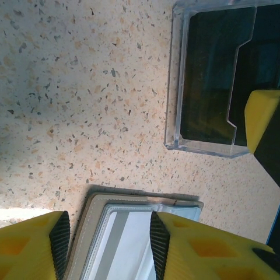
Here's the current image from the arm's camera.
**Question:** Is the card holder near [124, 234] left or right of the robot hand? Reply in plain English.
**Answer:** The side of the gripper that the card holder near [124, 234] is on is the right.

**Question:** Forward gap along the gripper's axis between gripper tips and the card holder near [124, 234]? Reply in plain English.
**Answer:** The along-axis distance from the fingertips to the card holder near [124, 234] works out to 4.8 cm.

